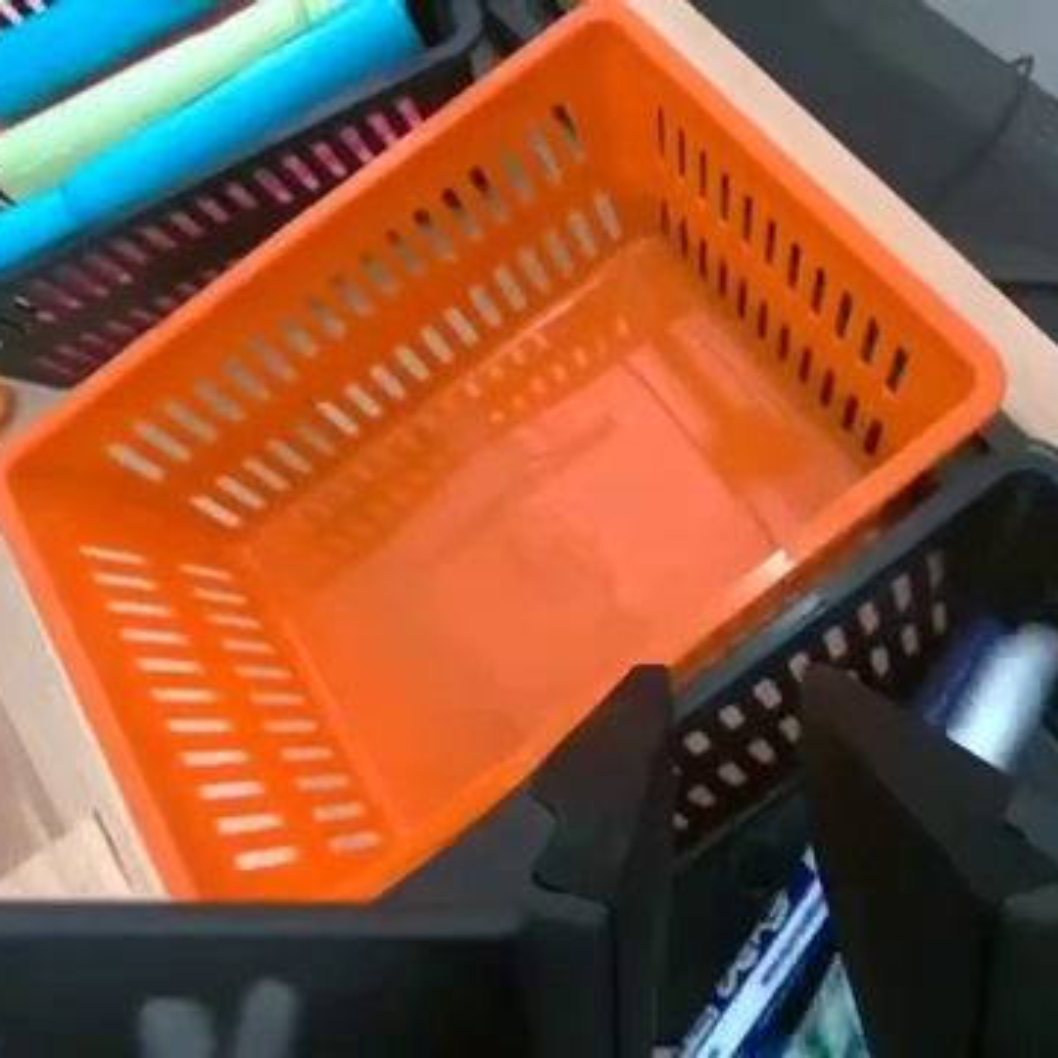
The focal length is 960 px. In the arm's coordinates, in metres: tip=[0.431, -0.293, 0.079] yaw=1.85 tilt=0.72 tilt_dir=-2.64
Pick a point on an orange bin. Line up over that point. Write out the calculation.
Orange bin: pixel (518, 424)
Spot straight below the gripper: (767, 750)
Offset right in the picture ≈ -0.056 m
Offset up in the picture ≈ 0.077 m
Picture right, in the arm's axes = (cos(yaw), sin(yaw)) = (cos(1.85), sin(1.85)) = (-0.276, 0.961)
Picture up, in the arm's axes = (-sin(yaw), cos(yaw)) = (-0.961, -0.276)
Move = offset right × picture right + offset up × picture up = -0.056 × (-0.276, 0.961) + 0.077 × (-0.961, -0.276) = (-0.059, -0.075) m
Goal = tip + move = (0.431, -0.293) + (-0.059, -0.075) = (0.372, -0.368) m
Length of the move = √((-0.059)² + (-0.075)²) = 0.095 m
Lined up to begin with (within 0.02 m)? 0.095 ≥ 0.02, so no
